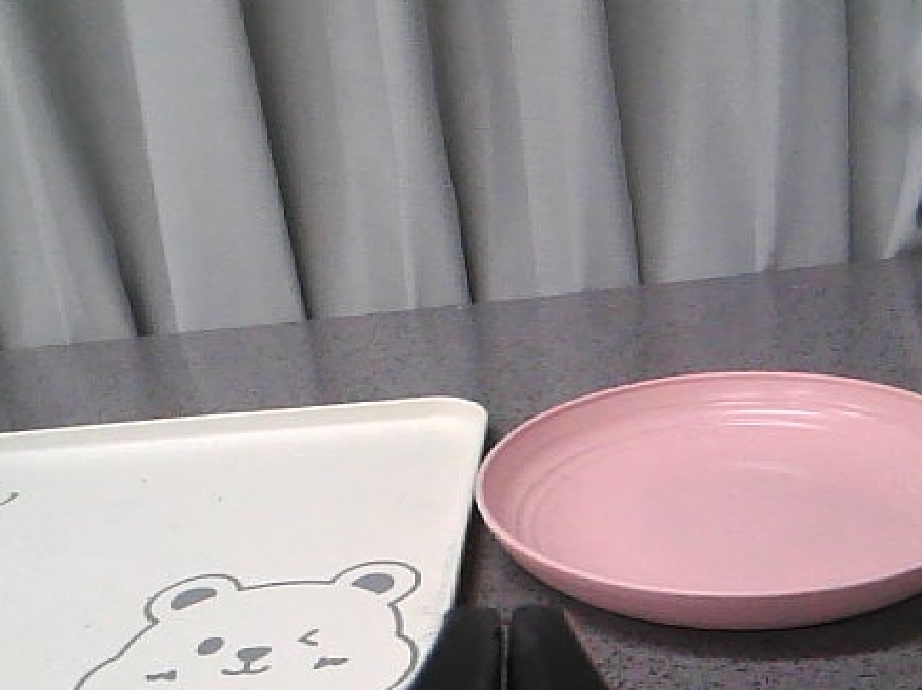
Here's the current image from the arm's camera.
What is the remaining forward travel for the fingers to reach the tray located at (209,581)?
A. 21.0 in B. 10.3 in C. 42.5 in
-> B
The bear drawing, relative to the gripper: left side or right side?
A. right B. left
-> B
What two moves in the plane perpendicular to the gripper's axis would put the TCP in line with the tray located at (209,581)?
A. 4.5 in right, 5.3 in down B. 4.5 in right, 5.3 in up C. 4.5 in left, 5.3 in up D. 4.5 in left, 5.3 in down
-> D
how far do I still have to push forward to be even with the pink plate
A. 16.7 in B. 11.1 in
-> B
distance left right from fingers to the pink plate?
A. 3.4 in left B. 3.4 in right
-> B
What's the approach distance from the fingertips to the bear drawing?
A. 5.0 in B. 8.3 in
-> B
